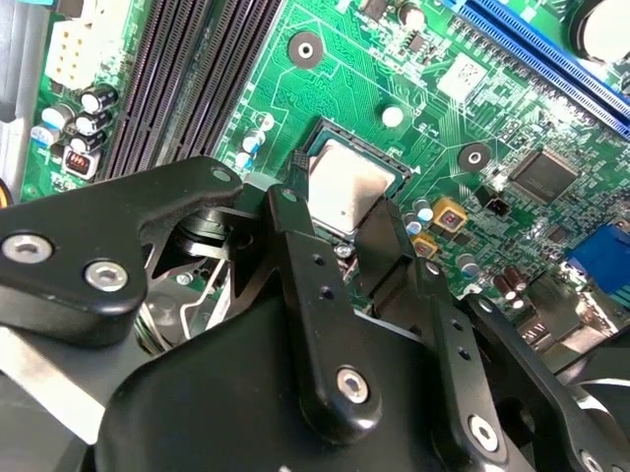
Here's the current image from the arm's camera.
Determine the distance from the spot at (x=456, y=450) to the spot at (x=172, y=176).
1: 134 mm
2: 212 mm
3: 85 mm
3
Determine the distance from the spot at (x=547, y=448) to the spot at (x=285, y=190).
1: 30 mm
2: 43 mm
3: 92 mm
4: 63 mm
3
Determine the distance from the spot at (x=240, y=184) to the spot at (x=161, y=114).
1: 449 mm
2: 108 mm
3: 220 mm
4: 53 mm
4
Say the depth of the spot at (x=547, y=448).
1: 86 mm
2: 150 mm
1
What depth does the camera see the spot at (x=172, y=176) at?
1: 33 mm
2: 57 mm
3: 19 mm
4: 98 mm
4
